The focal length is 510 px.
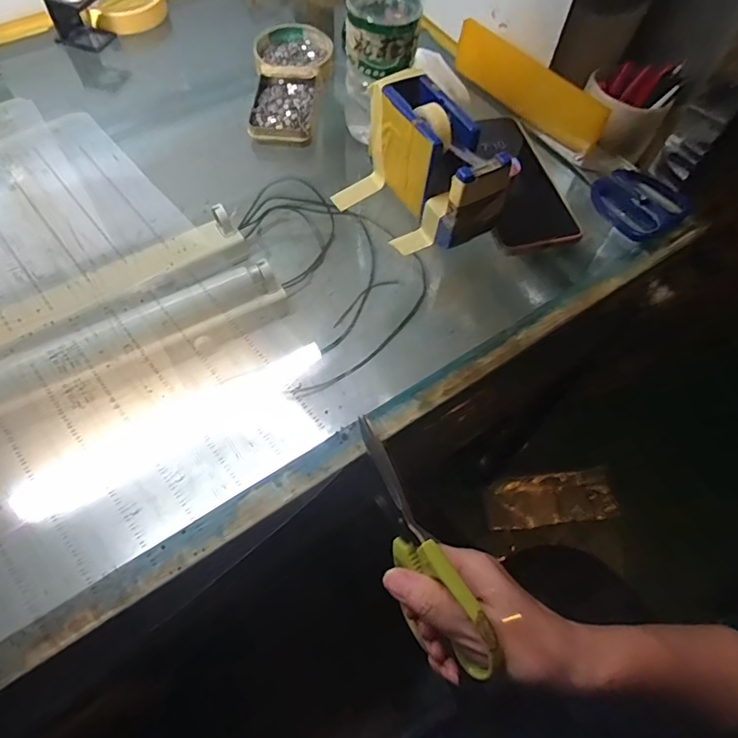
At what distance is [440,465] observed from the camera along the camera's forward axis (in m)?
1.162

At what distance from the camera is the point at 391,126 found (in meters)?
0.420

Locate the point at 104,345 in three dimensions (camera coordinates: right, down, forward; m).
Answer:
(-0.195, -0.017, 0.377)

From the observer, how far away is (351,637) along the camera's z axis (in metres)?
0.598

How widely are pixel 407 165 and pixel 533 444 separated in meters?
0.847

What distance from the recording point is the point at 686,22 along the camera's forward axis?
0.492m

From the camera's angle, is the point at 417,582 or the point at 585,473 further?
the point at 585,473

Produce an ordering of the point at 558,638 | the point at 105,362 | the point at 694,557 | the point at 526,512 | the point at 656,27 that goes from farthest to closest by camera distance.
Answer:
the point at 526,512 > the point at 694,557 > the point at 656,27 > the point at 105,362 > the point at 558,638

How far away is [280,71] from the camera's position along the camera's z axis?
20.72 inches

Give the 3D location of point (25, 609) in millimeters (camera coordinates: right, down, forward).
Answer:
(-197, 138, 294)

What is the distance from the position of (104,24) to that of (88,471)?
0.530 metres

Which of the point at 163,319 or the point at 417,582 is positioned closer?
the point at 417,582

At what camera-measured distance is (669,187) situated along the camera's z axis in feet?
1.567

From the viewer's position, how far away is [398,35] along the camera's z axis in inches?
16.15

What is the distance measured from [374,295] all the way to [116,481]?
14.56 inches

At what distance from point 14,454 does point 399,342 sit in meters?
0.381

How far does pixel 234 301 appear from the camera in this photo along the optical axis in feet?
1.824

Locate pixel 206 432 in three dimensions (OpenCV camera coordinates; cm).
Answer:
(-11.0, 4.3, 34.5)

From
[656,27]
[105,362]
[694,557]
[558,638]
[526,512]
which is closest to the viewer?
[558,638]

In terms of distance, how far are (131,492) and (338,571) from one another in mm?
367

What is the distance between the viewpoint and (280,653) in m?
0.569

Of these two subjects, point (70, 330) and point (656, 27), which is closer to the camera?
point (70, 330)

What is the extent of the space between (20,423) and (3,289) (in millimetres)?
124
